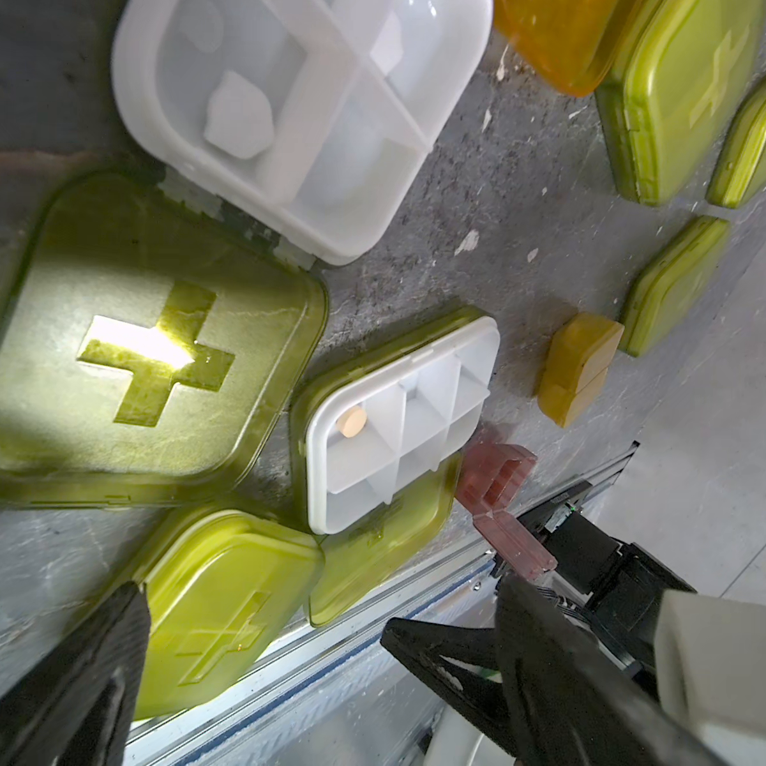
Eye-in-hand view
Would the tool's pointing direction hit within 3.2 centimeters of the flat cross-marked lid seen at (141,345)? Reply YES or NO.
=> NO.
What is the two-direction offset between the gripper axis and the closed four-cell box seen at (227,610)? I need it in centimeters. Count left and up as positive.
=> [+3, -4]
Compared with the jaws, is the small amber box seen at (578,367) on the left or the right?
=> right
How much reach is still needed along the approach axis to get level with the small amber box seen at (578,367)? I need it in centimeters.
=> 15
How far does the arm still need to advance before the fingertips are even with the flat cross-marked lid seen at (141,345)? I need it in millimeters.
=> 28
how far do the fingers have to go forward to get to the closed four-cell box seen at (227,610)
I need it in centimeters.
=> 3
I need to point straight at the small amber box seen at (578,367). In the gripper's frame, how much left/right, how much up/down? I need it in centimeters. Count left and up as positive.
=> [-14, -2]
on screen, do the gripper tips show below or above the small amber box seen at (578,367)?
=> Below.
